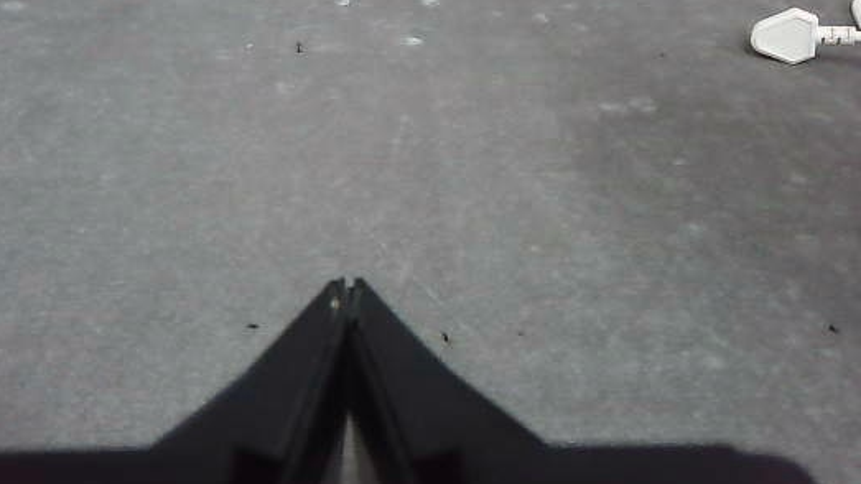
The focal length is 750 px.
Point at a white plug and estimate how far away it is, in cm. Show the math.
Pixel: (791, 33)
Endpoints: (802, 9), (811, 58)
Size in the image = √((811 - 802)² + (58 - 9)²) = 50 px
Actual size ≈ 3.0 cm
Depth = focal length · actual size / size in the image = 750 · 3.0 / 50 = 45.0 cm
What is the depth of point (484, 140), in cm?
38.8
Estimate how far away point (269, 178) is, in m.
0.36
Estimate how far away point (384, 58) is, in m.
0.47
